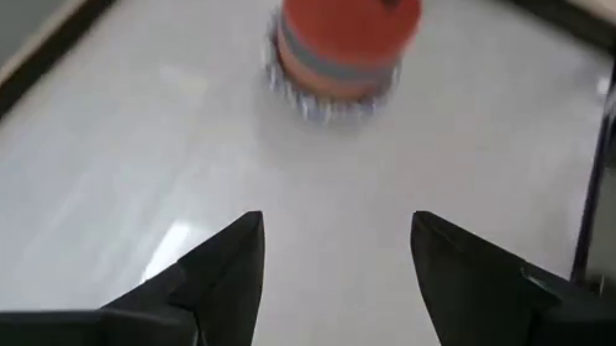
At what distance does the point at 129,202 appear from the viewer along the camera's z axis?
0.452 meters

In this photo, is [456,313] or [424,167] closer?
[456,313]

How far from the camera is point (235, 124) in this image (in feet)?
1.693

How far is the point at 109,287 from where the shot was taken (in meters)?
0.417

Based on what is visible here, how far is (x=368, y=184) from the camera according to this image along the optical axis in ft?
1.725

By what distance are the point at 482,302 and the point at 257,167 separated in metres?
0.440

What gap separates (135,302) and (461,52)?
679 millimetres

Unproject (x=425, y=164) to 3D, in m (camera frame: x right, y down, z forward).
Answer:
(0.161, -0.012, 0.555)

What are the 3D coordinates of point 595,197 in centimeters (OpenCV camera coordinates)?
(42.3, 3.5, 59.2)

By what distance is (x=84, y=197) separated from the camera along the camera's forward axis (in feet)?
1.455

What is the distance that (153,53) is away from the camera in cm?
52.8

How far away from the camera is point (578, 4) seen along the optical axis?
2.372 feet

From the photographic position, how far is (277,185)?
49.8 centimetres

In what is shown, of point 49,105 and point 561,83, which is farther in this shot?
point 561,83

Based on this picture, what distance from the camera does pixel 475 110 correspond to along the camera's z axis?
608 mm

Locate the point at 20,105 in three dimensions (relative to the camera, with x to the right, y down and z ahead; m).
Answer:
(-0.344, -0.081, 0.465)

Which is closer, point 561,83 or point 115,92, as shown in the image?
point 115,92

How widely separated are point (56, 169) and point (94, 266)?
0.400 feet

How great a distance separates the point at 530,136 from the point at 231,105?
0.450 m

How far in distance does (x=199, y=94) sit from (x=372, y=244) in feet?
0.963

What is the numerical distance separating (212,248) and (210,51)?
514mm

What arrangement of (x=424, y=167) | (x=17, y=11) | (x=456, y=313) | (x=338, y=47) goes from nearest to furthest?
(x=456, y=313) < (x=338, y=47) < (x=424, y=167) < (x=17, y=11)

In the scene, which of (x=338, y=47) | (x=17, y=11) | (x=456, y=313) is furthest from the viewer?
(x=17, y=11)
